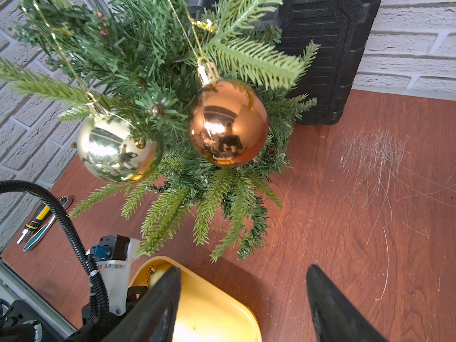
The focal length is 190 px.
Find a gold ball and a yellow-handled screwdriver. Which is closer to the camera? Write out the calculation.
Gold ball: at (229, 119), depth ~ 10.2 cm
Yellow-handled screwdriver: at (35, 226), depth ~ 51.8 cm
Comparison: 10.2 < 51.8
Closer: gold ball
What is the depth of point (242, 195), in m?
0.198
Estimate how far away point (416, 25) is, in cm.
38.9
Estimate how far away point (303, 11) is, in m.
0.268
